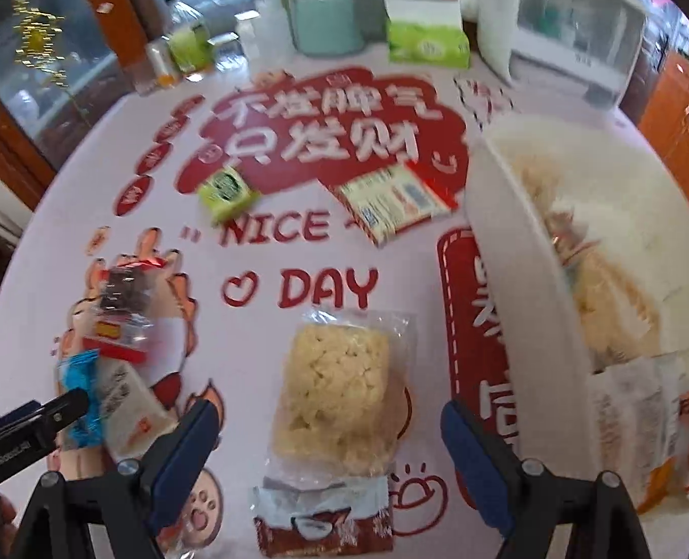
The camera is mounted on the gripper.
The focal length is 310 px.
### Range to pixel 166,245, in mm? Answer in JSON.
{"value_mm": 251}

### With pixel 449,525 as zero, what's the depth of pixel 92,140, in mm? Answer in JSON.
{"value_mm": 281}

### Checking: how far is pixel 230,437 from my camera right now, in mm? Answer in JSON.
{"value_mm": 171}

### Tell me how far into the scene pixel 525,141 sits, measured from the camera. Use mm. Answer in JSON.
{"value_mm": 196}

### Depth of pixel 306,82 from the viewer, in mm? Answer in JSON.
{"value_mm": 383}

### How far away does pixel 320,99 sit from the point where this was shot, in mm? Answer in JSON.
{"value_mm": 351}

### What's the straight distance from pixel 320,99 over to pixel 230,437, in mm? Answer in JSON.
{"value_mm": 381}

